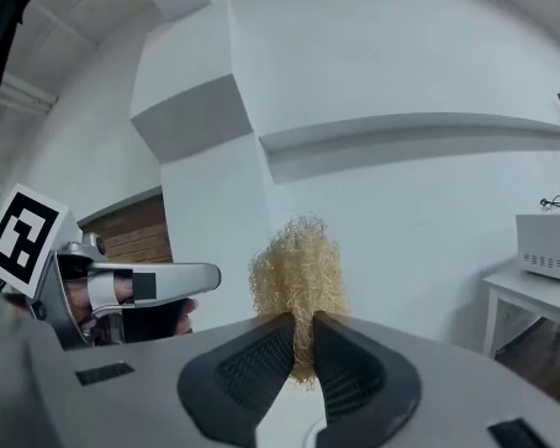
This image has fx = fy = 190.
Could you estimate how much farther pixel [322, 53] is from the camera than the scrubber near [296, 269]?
45.4 centimeters
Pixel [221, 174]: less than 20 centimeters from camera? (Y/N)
N
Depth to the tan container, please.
I can't answer that: there isn't a tan container in the photo.
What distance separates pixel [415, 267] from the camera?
65.1 centimeters
